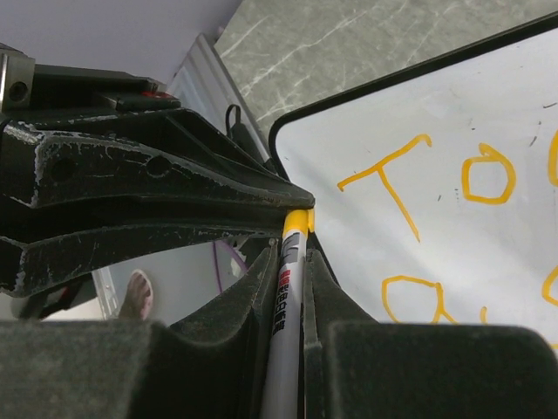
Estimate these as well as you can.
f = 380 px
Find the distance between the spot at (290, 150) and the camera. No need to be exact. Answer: 26 cm
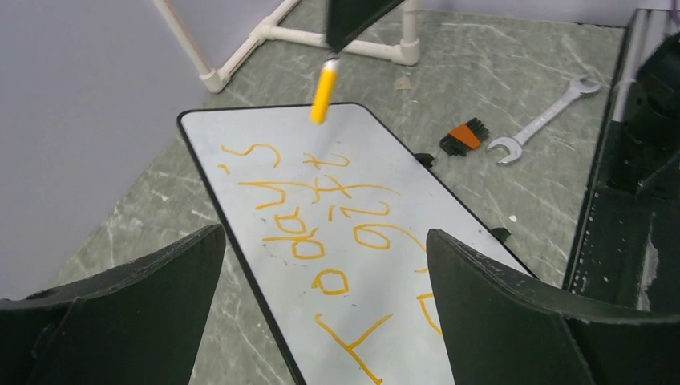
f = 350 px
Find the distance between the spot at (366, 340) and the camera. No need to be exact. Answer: 28 cm
